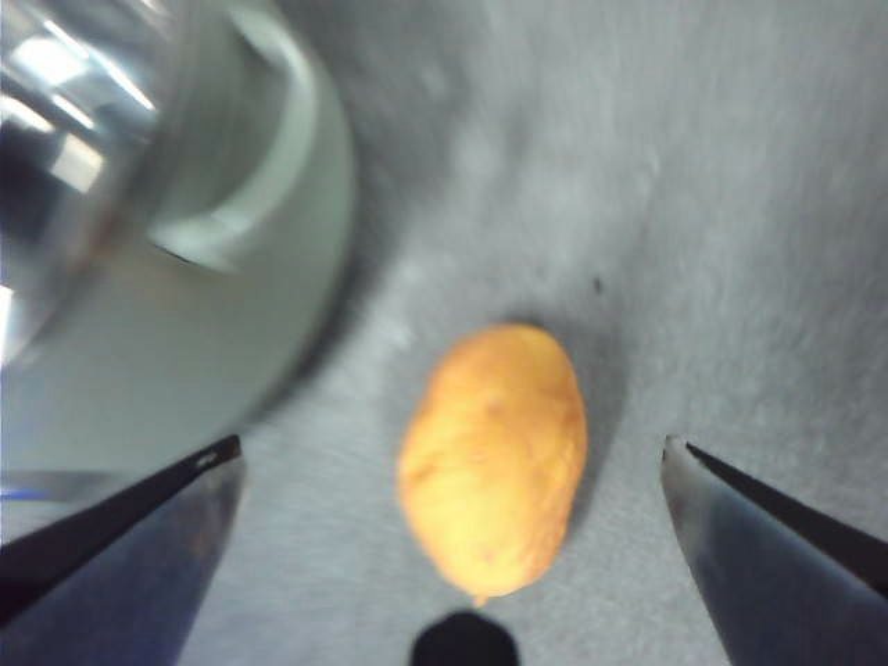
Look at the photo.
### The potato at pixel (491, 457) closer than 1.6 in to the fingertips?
nope

